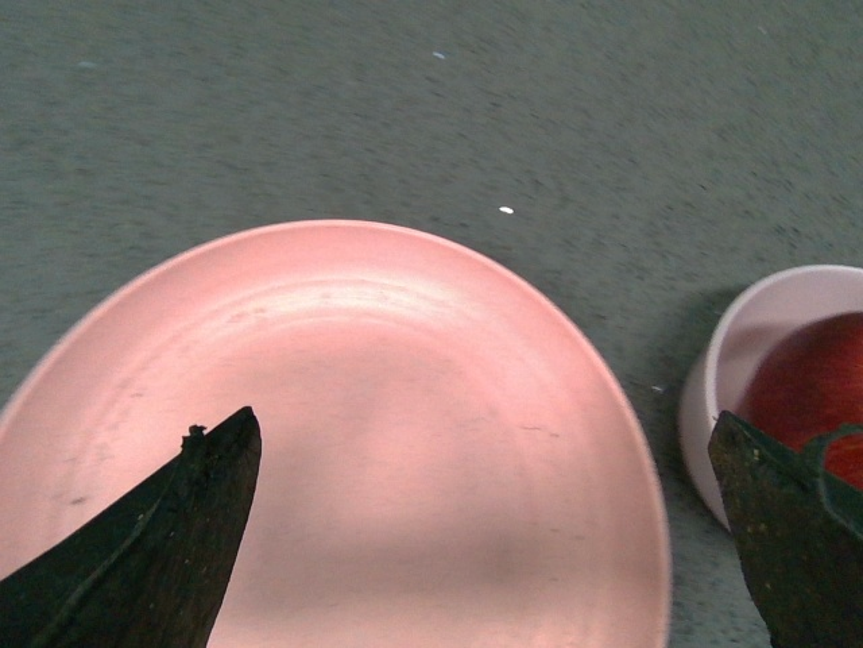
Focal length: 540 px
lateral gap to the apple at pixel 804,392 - right by 110 millimetres
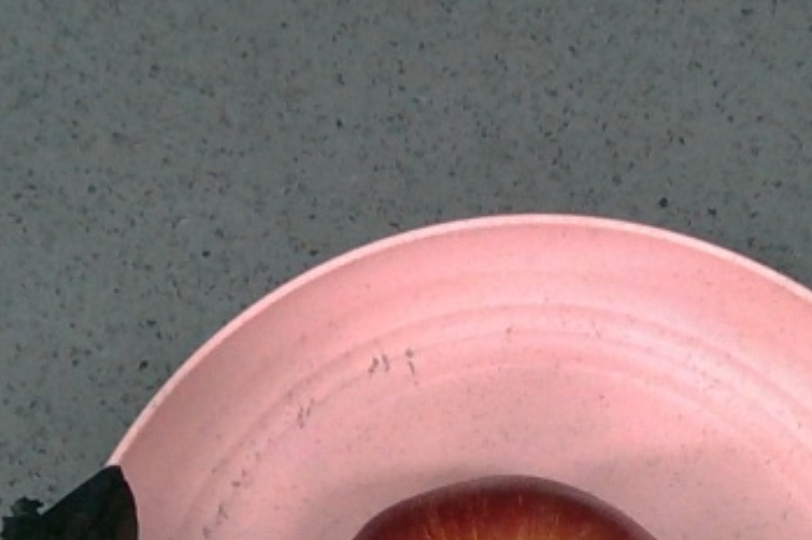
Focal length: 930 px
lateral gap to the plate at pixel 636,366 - right by 46 millimetres
